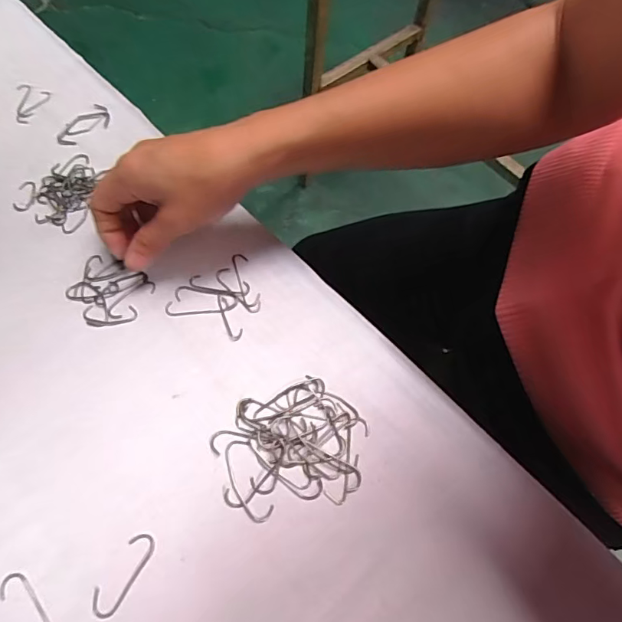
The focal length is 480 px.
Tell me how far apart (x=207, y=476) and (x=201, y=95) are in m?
1.443

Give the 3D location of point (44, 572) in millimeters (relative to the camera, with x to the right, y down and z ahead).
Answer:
(-145, 143, 265)

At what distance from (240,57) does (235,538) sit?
1530 mm

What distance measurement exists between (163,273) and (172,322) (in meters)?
0.038

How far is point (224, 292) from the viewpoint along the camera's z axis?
339 mm

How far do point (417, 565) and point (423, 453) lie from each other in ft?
0.204

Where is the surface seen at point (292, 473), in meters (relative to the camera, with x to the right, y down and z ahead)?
(-0.011, 0.098, 0.293)

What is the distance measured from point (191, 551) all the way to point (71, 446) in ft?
0.317

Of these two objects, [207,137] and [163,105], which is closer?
[207,137]

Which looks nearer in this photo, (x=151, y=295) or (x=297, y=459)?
(x=297, y=459)

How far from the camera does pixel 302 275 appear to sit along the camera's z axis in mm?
349

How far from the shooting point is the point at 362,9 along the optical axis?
5.558 feet

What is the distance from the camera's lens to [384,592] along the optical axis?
26.8 cm

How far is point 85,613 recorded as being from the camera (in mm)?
257

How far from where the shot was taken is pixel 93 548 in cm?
27.0

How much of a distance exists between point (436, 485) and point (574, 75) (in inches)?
9.79

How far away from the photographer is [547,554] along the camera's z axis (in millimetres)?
282

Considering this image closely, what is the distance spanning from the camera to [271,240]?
1.183ft

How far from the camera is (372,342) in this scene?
32.7 cm

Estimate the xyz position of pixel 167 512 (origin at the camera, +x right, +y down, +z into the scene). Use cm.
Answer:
(-8.3, 11.7, 28.0)

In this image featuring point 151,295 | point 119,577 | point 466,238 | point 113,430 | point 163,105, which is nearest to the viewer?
point 119,577

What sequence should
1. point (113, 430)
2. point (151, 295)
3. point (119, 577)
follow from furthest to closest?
point (151, 295), point (113, 430), point (119, 577)

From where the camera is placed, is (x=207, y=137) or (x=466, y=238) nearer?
(x=207, y=137)
